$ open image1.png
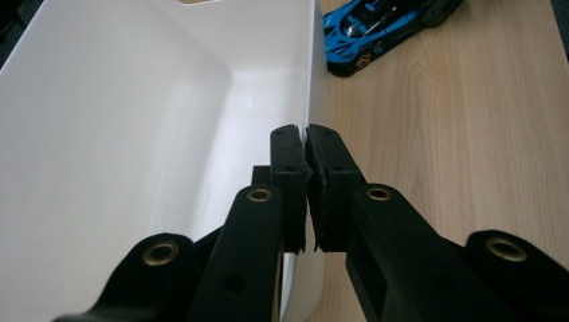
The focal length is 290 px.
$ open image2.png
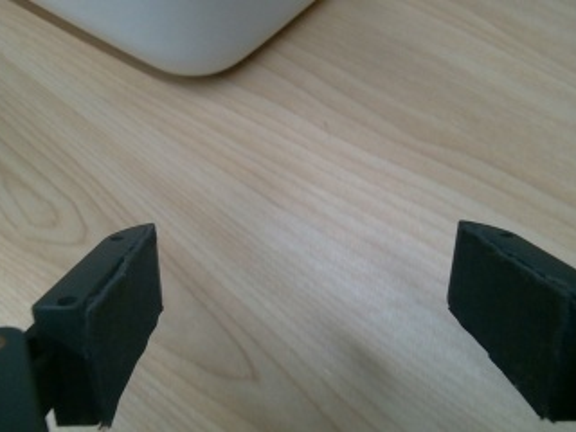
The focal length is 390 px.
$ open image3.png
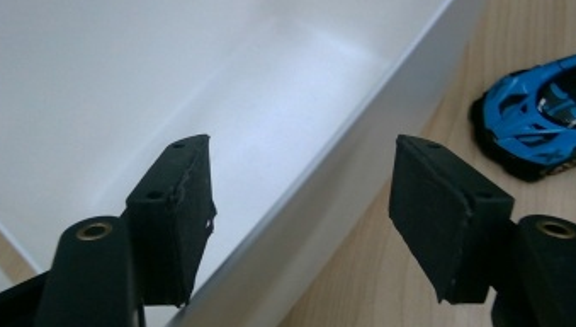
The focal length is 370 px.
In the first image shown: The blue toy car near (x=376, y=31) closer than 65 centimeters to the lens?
Yep.
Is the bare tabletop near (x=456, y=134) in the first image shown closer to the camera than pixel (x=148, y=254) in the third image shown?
Nope.
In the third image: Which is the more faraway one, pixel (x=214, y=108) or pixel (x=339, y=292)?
Pixel (x=214, y=108).
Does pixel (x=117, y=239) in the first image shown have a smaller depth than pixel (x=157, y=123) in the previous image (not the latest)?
Nope.
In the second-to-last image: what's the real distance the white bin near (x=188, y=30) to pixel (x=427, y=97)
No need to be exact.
Roughly 11 centimeters.
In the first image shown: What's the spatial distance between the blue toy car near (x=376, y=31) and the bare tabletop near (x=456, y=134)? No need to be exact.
Roughly 12 centimeters.
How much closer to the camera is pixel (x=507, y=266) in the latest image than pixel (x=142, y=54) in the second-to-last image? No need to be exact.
9 centimeters.
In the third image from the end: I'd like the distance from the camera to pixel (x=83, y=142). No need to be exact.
Roughly 22 centimeters.
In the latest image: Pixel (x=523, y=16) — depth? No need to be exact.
Roughly 29 centimeters.
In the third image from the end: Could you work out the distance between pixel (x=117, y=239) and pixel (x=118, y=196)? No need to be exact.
Roughly 4 centimeters.
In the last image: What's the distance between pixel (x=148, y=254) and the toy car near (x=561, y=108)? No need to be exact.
Roughly 25 centimeters.
